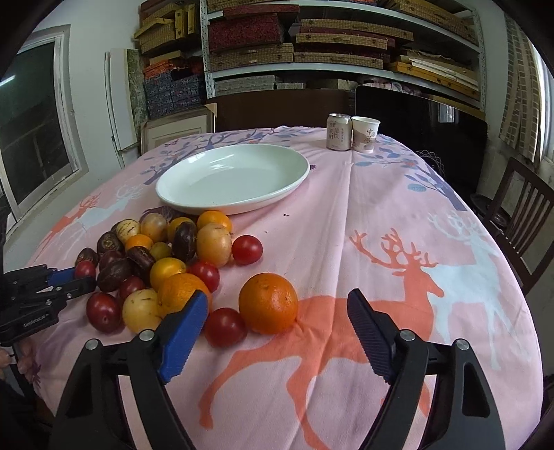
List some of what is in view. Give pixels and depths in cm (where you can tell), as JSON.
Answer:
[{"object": "dark wooden chair", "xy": [522, 215]}, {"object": "pink deer tablecloth", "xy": [415, 242], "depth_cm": 21.5}, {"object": "red tomato", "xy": [225, 327], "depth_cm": 13.6}, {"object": "drink can", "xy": [338, 132], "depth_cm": 45.8}, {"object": "paper cup", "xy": [365, 134], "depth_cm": 43.9}, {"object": "big orange", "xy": [268, 303], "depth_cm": 13.6}]

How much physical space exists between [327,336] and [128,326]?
6.39 inches

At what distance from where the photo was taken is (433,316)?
0.140 m

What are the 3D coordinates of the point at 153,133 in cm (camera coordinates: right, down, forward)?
(-92.3, -75.9, 124.0)

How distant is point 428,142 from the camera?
3.116 feet

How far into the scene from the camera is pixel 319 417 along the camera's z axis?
0.312 feet

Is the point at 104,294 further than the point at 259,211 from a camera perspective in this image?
No

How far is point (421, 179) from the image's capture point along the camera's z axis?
326mm

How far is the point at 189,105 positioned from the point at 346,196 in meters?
1.491

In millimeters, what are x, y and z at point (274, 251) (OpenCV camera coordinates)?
(-4, 16, 223)

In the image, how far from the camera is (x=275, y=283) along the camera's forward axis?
0.145 m

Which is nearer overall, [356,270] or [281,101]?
[356,270]

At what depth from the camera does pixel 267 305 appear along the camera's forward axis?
0.135m

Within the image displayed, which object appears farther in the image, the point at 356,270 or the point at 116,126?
the point at 116,126

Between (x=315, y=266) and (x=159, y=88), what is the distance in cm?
178.2

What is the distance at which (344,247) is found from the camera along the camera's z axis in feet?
0.715

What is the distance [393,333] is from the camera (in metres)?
0.068

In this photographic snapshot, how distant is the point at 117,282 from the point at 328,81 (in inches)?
55.72
